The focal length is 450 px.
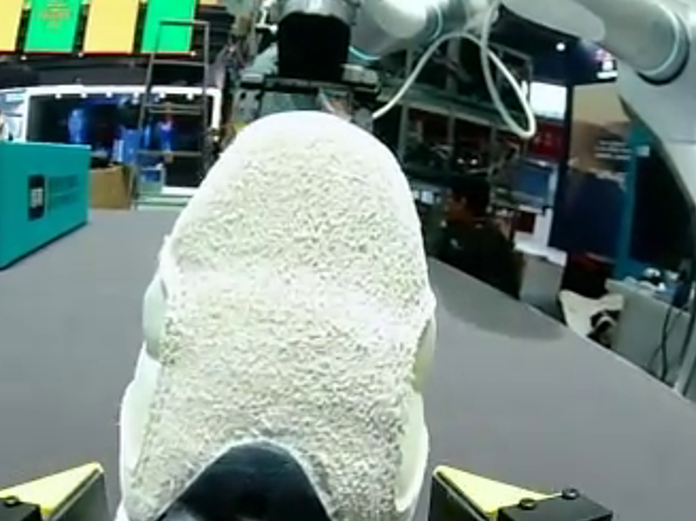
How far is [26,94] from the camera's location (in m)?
4.034

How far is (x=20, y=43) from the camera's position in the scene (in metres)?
3.912

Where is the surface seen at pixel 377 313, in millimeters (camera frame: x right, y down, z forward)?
(5, 8, 69)

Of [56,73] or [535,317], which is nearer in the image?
[535,317]

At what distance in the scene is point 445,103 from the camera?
258.7cm

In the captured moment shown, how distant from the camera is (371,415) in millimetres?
64

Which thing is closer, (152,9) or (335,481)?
(335,481)

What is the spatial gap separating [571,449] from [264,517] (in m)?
0.217

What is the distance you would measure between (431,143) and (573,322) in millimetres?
1339

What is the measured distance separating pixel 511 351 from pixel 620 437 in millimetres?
136

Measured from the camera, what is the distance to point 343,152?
7.1 centimetres

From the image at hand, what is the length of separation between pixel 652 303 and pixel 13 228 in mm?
1326

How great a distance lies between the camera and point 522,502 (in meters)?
0.075

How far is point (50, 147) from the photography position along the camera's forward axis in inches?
19.37

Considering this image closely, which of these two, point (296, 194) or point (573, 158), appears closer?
point (296, 194)

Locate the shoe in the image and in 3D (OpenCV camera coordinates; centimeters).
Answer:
(288, 317), at (-0.9, 0.8, 6.4)

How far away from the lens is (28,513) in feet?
0.174

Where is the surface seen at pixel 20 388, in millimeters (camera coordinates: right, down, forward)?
(-170, 63, 182)
